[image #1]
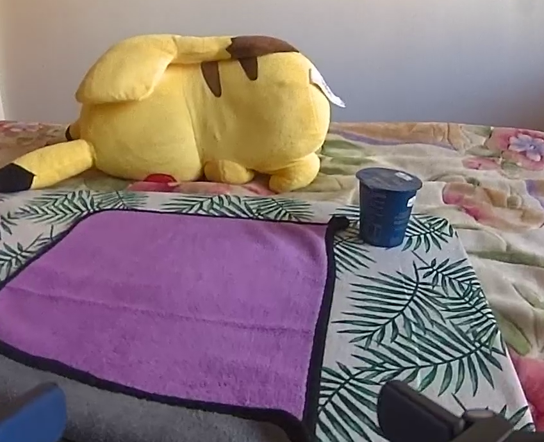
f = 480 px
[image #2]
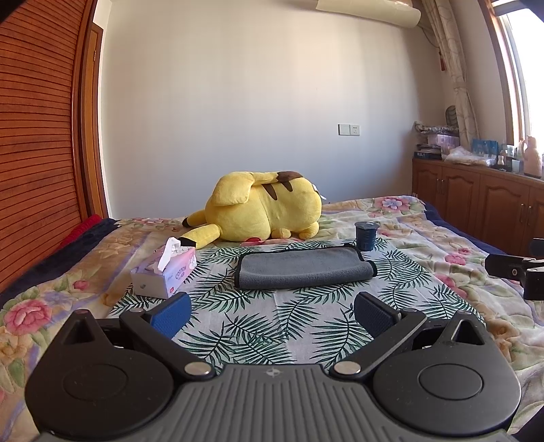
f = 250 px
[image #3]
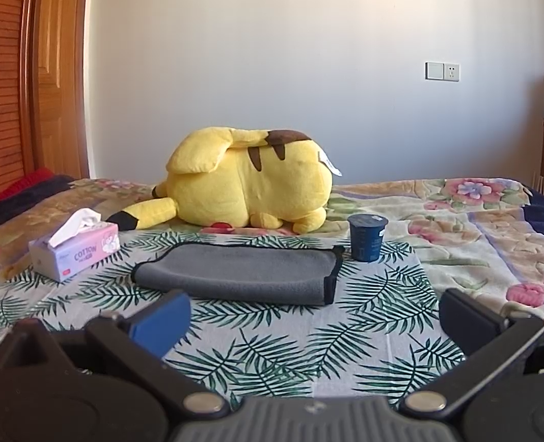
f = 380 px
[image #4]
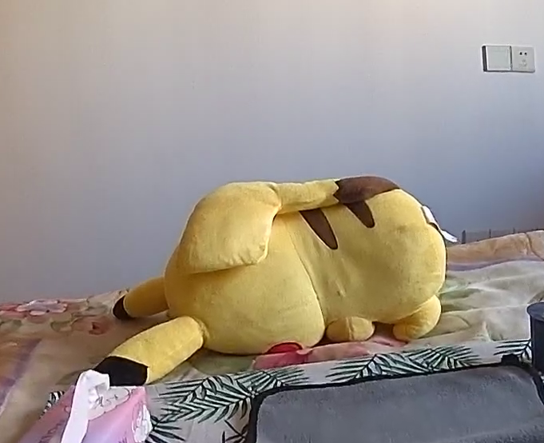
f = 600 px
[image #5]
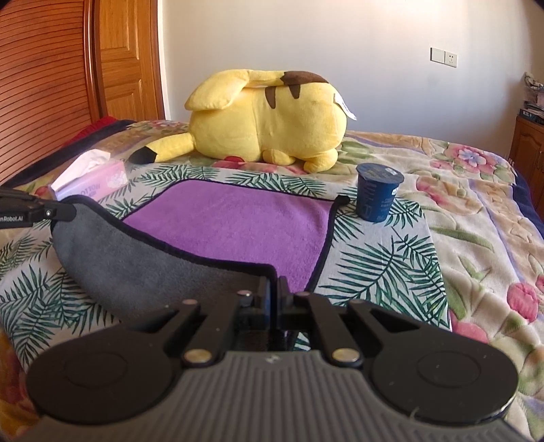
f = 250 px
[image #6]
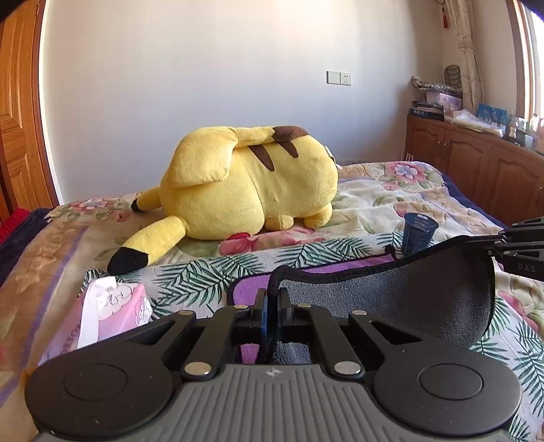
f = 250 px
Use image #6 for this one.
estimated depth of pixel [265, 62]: 120.3 centimetres
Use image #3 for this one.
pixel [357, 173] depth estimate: 179.4 centimetres
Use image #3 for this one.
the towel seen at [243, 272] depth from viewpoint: 55.7 centimetres
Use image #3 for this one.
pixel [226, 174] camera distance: 82.1 centimetres
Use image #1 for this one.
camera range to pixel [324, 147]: 83.7 centimetres
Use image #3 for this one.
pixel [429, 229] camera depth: 77.6 centimetres
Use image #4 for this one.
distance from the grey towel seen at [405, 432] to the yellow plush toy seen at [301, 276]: 31.7 centimetres
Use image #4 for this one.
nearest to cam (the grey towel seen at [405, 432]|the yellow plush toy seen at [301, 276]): the grey towel
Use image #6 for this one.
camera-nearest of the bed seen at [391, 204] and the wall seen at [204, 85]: the bed
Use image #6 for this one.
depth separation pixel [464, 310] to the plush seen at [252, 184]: 30.5 centimetres
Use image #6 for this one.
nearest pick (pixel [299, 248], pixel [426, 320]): pixel [426, 320]
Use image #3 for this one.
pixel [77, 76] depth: 181.2 centimetres
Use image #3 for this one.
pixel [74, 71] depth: 177.7 centimetres
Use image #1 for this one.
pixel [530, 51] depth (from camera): 143.6 centimetres
